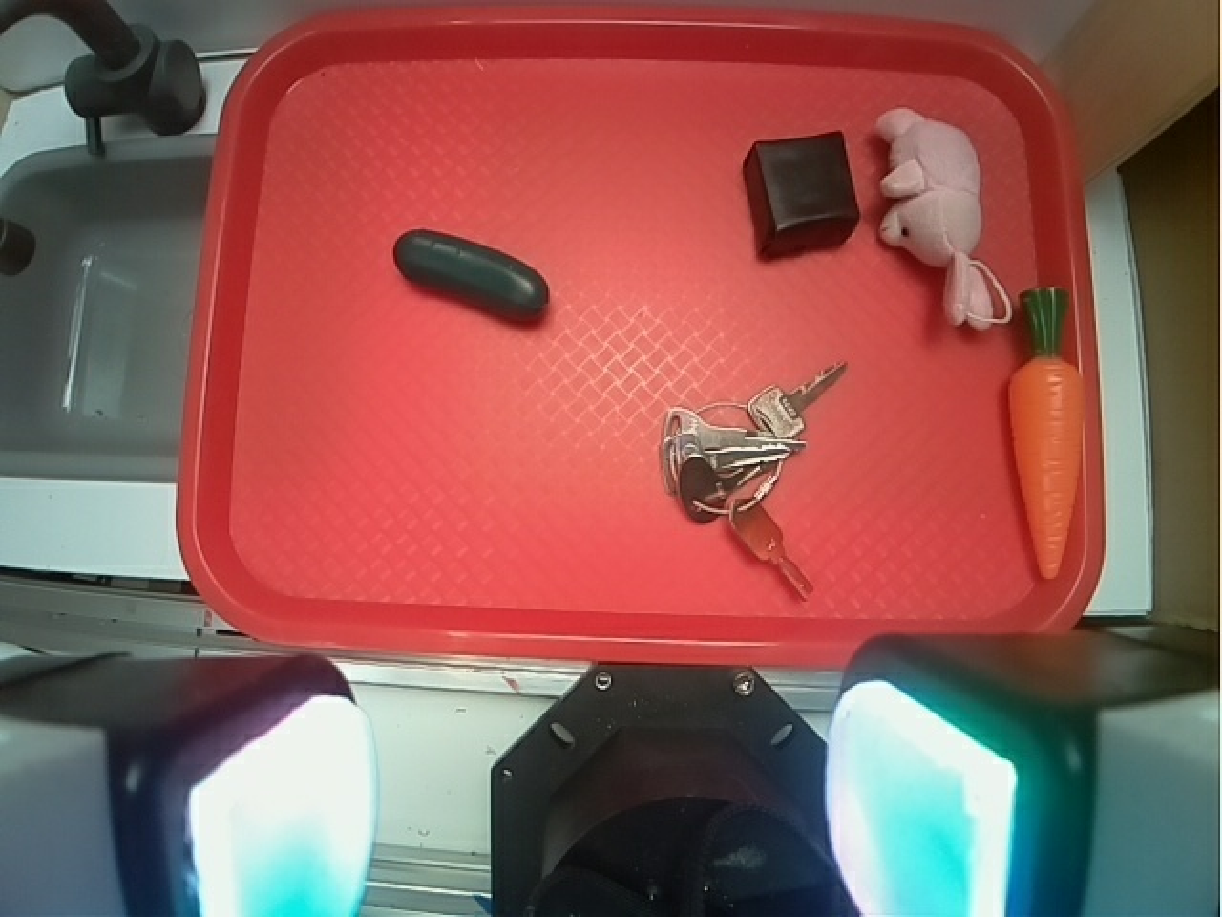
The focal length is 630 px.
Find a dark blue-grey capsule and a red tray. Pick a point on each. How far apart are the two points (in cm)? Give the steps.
Dark blue-grey capsule: pixel (472, 276), depth: about 28.3 cm
Red tray: pixel (384, 553), depth: about 28.7 cm
Gap in the image plane: about 13.2 cm
Depth gap = 28.7 - 28.3 = 0.4 cm
Total distance = sqrt(gap in the image plane^2 + depth gap^2) = sqrt(13.2^2 + 0.4^2) = 13.2 cm
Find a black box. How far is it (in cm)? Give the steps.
Location: (802, 190)
Edge pixels: (790, 137), (811, 248)
Apparent span = sqrt((811 - 790)^2 + (248 - 137)^2) = 113 px
Real span: about 5.0 cm
Distance = focal length * real span / apparent span = 630 * 5.0 / 113 = 27.9 cm
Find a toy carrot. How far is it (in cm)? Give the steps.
Location: (1047, 432)
Edge pixels: (1011, 432), (1081, 432)
Apparent span = 1081 - 1011 = 70 px
Real span: about 2.9 cm
Distance = focal length * real span / apparent span = 630 * 2.9 / 70 = 26.1 cm
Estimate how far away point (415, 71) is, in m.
0.31
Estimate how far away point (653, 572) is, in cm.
28.4
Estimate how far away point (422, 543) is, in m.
0.29
